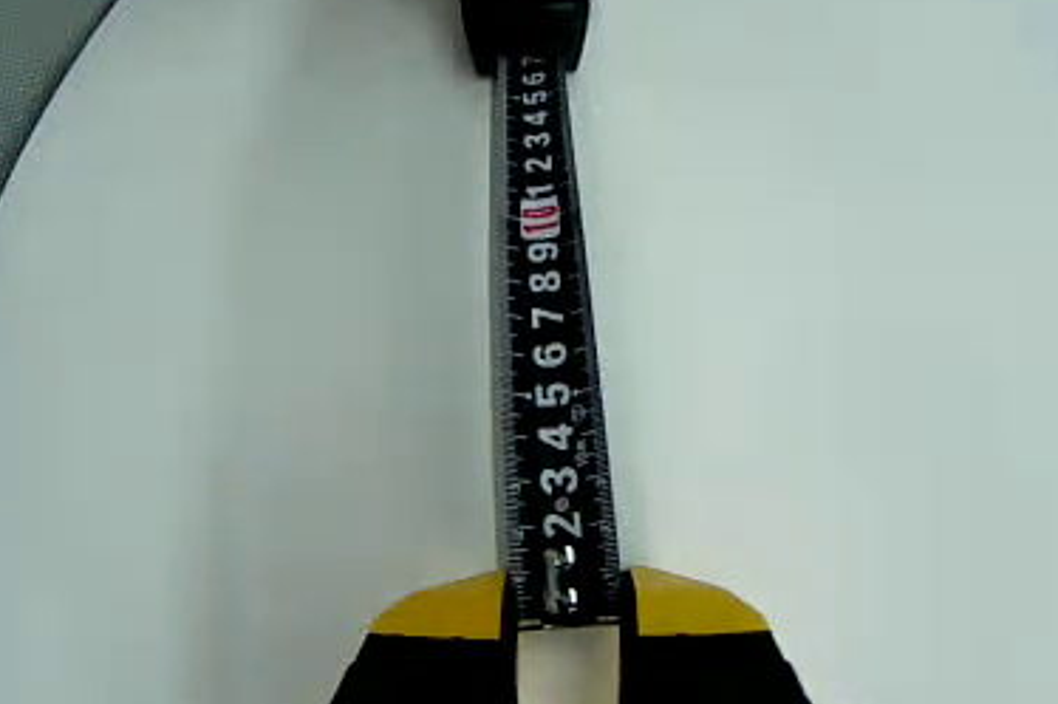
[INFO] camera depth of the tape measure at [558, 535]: 117 millimeters.
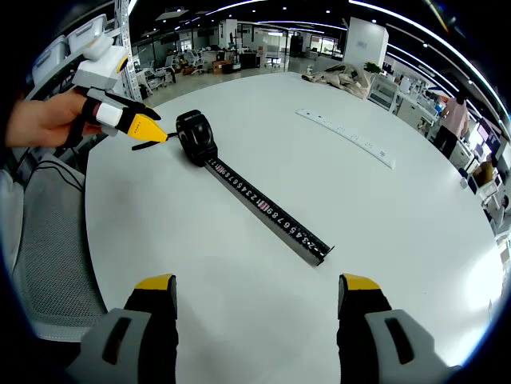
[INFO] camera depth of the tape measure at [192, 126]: 232 millimeters.
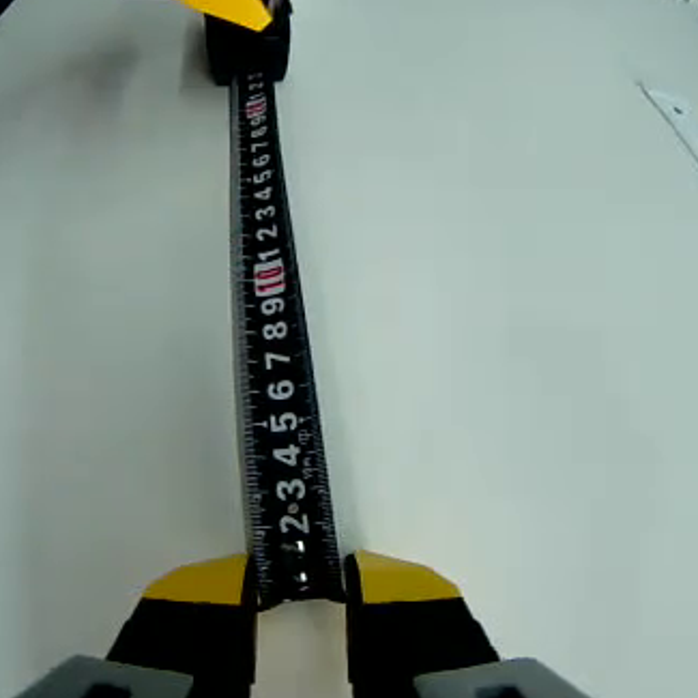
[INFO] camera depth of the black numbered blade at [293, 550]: 110 millimeters.
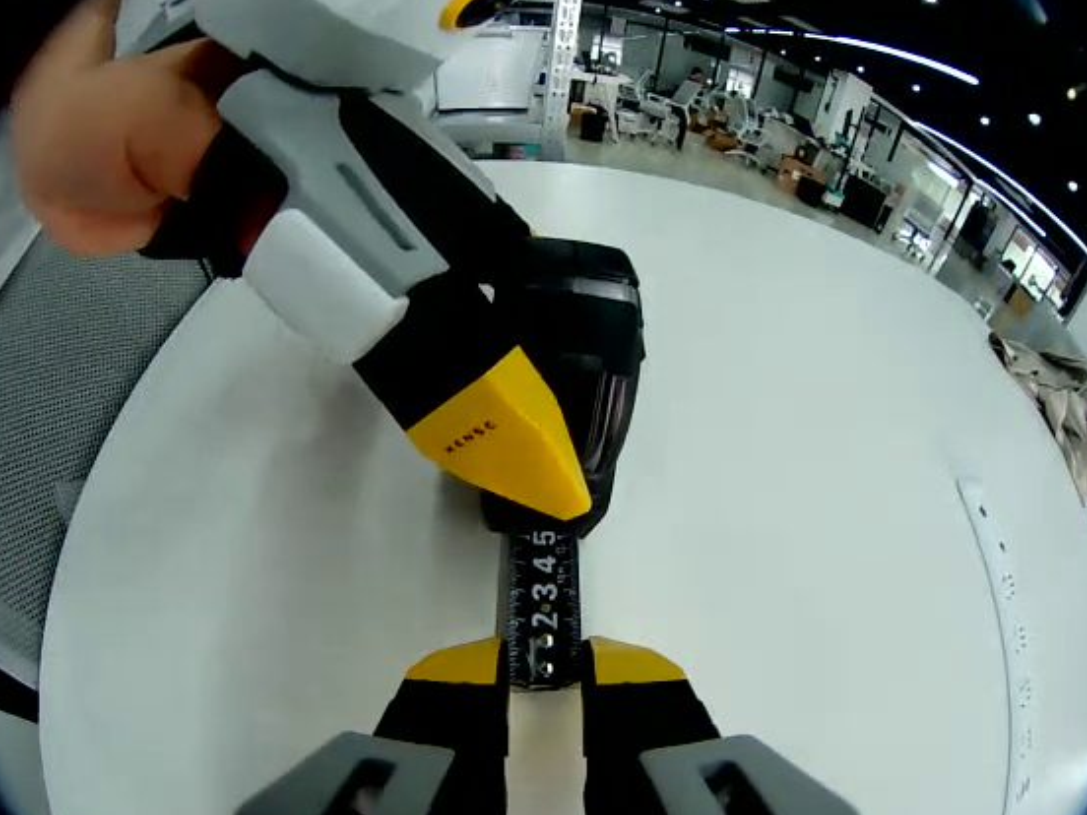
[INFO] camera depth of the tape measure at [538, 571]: 126 millimeters.
